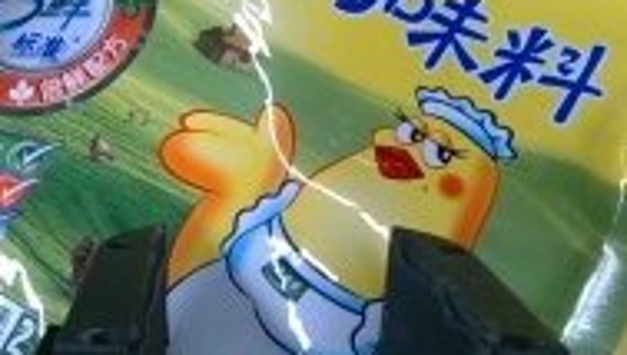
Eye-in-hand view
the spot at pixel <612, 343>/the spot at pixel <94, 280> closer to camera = spot at pixel <94, 280>
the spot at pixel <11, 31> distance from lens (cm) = 12.9
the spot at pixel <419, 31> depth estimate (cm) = 12.9
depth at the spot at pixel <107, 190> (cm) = 11.3
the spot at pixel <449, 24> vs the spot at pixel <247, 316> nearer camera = spot at pixel <247, 316>
